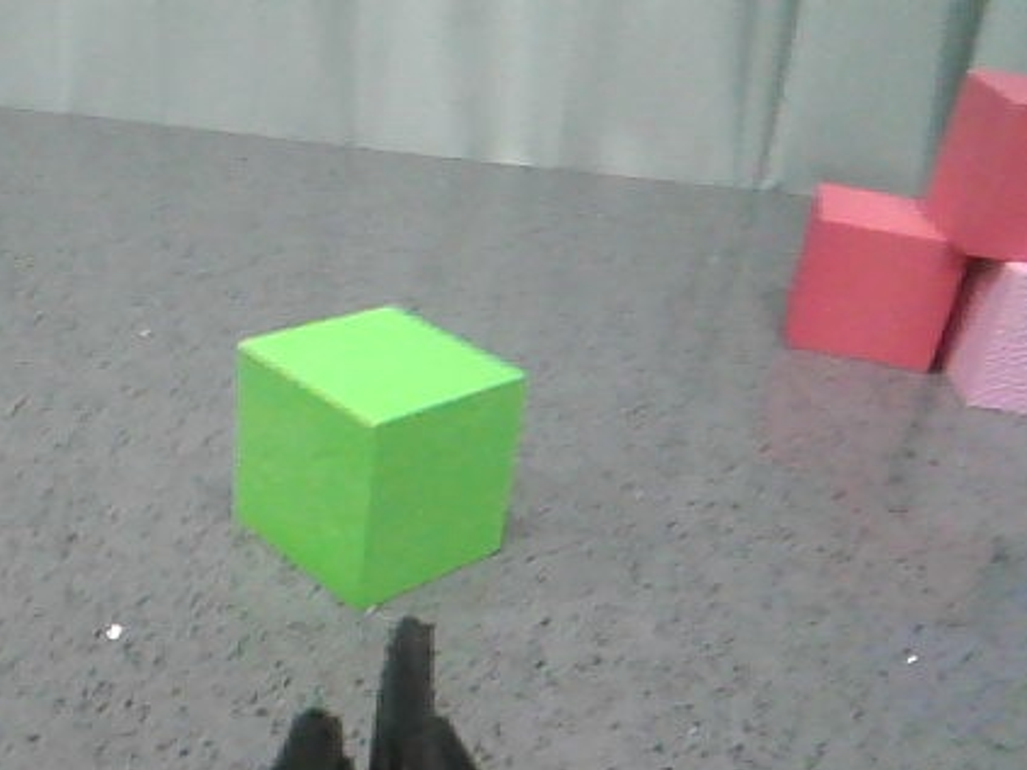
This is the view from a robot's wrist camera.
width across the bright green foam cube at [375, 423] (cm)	8.1
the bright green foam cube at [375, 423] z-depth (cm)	30.7
